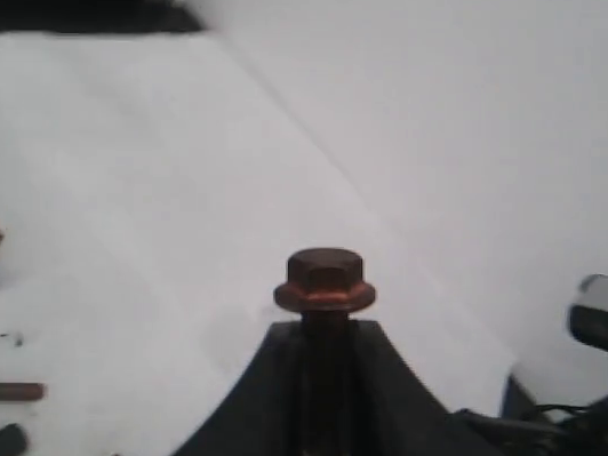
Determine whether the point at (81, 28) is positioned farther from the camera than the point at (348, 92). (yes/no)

No.

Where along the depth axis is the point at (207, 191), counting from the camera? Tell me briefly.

Maybe 52.6 cm.

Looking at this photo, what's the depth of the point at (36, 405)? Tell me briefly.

About 32.7 cm from the camera.

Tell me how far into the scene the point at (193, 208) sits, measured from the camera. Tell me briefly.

Roughly 50.2 cm from the viewpoint.

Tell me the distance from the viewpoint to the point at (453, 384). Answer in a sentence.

The camera is 57.2 cm from the point at (453, 384).

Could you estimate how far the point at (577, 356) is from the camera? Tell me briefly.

Estimated at 64.8 cm.

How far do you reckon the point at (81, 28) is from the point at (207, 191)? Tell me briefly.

Best guess: 21.4 cm.

